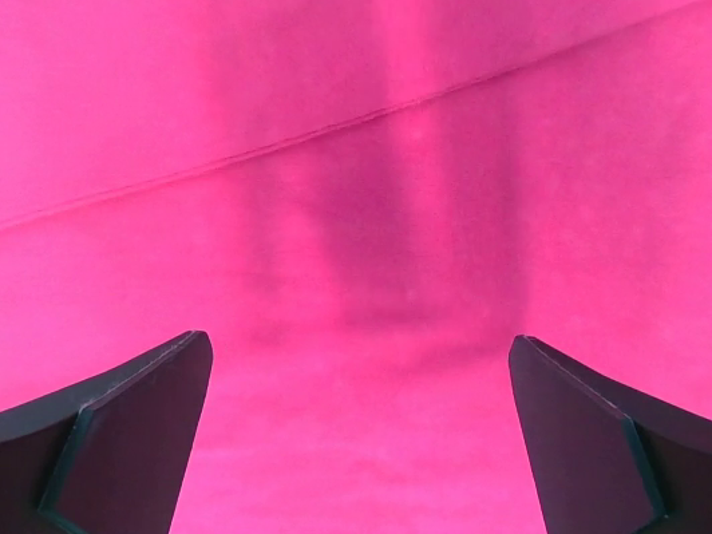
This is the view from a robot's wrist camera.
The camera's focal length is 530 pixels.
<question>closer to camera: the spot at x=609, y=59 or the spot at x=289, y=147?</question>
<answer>the spot at x=609, y=59</answer>
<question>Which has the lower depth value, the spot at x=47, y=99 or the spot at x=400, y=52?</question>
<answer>the spot at x=400, y=52</answer>
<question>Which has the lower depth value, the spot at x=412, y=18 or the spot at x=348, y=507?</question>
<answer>the spot at x=412, y=18</answer>
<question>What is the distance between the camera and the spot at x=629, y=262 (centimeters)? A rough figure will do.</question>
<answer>17 centimeters</answer>
